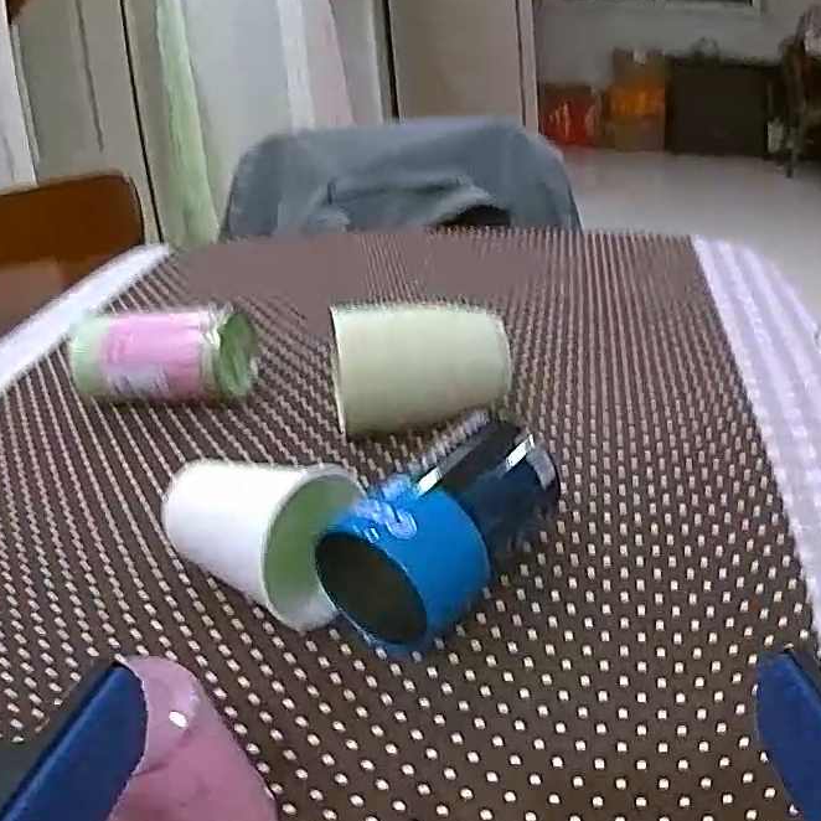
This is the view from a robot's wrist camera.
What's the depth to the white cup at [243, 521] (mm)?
It's about 326 mm away.

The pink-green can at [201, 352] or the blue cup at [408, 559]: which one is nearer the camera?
The blue cup is in front.

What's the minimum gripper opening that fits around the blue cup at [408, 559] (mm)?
roughly 60 mm

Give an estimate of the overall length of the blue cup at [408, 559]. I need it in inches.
I'd put the blue cup at [408, 559] at 4.7 in.

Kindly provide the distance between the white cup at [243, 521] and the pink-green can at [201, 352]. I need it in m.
Roughly 0.205 m.

